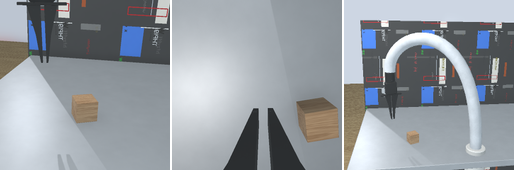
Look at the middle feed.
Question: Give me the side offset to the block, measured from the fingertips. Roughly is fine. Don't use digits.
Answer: Eight centimetres to the right.

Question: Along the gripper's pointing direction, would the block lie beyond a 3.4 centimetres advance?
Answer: Yep.

